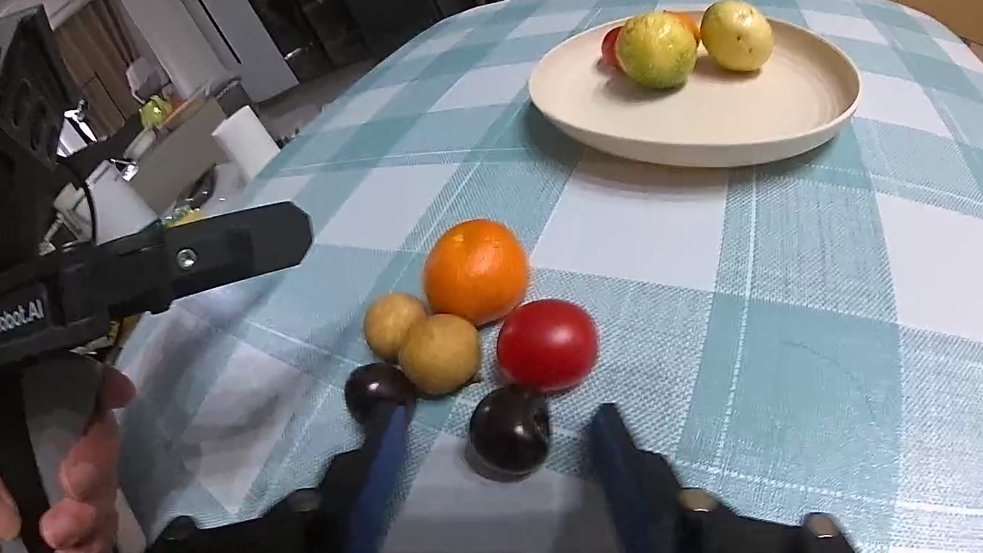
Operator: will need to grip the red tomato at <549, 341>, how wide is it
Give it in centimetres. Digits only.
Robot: 3.1
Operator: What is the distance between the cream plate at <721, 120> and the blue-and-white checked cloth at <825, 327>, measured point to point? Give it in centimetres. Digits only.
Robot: 13.1
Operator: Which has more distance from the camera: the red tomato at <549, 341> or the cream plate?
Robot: cream plate
